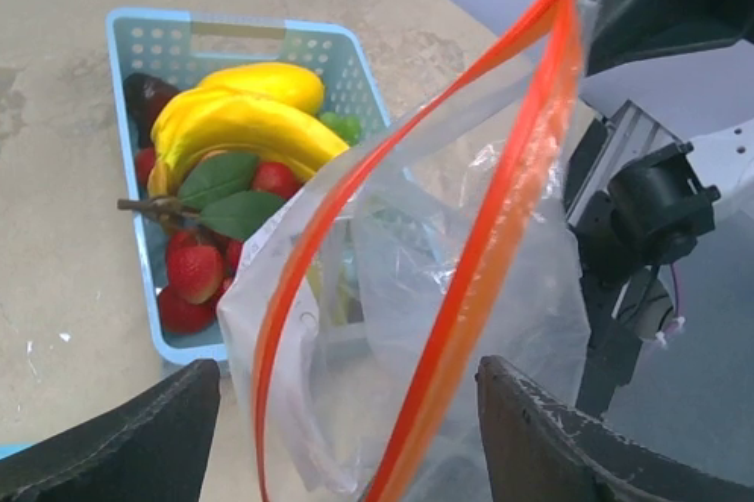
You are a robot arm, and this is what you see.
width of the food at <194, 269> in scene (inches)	1.4
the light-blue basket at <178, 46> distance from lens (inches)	19.1
